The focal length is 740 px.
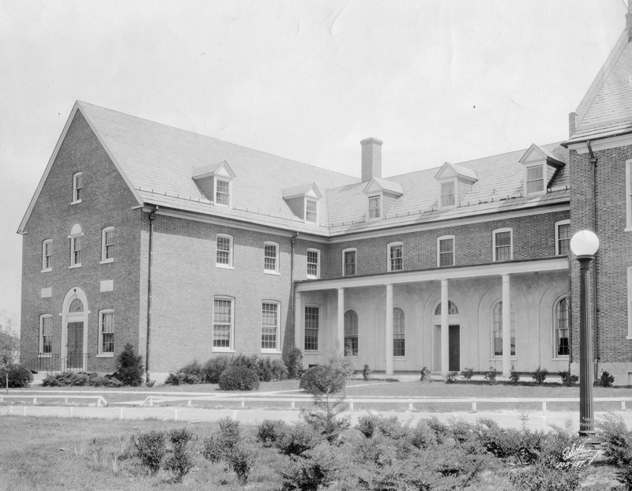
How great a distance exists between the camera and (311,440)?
1119 centimetres

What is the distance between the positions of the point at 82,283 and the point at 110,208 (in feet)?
13.9

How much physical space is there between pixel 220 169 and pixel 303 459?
2744cm

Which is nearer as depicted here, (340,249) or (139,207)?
(139,207)

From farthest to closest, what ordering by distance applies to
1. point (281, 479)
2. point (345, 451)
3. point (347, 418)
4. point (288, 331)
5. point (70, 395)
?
point (288, 331) > point (70, 395) > point (347, 418) > point (345, 451) > point (281, 479)

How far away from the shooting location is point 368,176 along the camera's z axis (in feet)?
150

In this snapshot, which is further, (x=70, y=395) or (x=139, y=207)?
(x=139, y=207)

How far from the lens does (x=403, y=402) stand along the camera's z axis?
20.6 m

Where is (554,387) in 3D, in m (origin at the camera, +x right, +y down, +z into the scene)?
(8.24, 4.92, 25.67)

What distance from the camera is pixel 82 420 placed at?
709 inches

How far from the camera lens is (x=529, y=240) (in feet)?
109

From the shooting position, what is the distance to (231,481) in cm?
1040

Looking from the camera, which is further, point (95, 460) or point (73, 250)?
point (73, 250)

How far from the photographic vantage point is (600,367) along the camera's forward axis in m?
26.4

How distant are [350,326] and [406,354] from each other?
401 centimetres

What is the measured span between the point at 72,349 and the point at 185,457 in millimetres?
27360

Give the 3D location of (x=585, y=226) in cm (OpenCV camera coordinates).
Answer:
(997, -69, 2752)

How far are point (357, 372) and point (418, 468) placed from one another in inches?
1162

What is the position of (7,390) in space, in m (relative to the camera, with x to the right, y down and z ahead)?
(-11.75, 5.52, 28.36)

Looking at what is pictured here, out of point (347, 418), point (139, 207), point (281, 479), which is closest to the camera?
point (281, 479)

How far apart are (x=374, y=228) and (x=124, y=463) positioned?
28.7 meters

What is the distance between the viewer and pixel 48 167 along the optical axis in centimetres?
3897

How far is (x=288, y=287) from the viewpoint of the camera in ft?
129
